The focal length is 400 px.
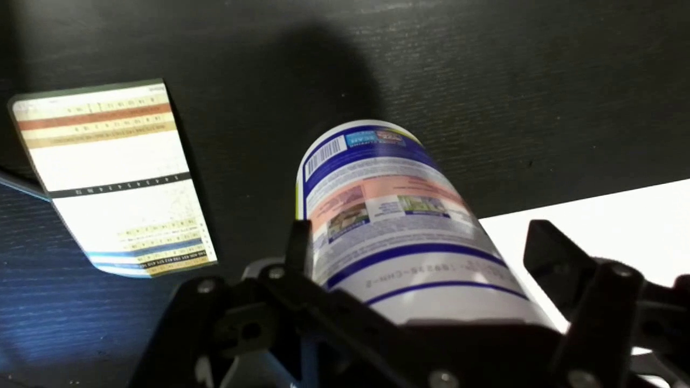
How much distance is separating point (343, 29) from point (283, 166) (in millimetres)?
106

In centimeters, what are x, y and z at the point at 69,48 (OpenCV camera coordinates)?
(-17.3, -9.2, 24.7)

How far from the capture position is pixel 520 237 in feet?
1.170

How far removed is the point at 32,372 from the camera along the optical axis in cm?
36.7

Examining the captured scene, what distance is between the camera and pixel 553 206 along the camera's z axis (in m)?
0.345

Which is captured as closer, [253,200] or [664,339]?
[664,339]

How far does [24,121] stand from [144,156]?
0.075 meters

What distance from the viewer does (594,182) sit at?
33.8 centimetres

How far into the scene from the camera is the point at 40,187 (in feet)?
0.925

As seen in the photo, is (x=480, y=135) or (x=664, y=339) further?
(x=480, y=135)

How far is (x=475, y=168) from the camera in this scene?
1.048ft

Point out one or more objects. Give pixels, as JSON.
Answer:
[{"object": "bottle", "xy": [399, 215]}]

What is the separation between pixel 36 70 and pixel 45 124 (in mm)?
34

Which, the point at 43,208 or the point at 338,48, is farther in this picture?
the point at 43,208

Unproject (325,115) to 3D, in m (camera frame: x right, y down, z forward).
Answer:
(-0.016, -0.058, 0.285)

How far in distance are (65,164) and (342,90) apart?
19.9 cm

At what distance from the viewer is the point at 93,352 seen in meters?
0.364

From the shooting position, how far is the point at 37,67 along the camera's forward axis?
250 mm
